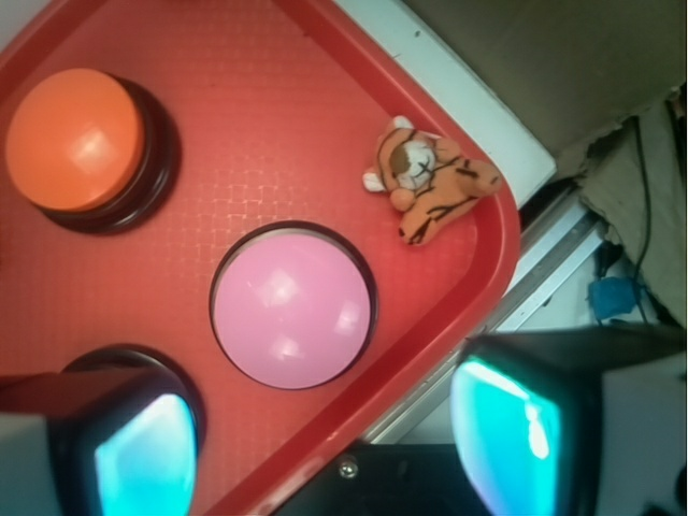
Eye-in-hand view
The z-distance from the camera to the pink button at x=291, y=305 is 6 in.
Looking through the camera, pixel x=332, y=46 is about 8 in away.
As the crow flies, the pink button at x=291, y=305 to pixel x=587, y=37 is 7 in.
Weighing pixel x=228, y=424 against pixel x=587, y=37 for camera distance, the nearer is pixel x=587, y=37.
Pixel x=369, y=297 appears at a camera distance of 7 in.
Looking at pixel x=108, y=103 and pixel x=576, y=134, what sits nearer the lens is pixel x=108, y=103.
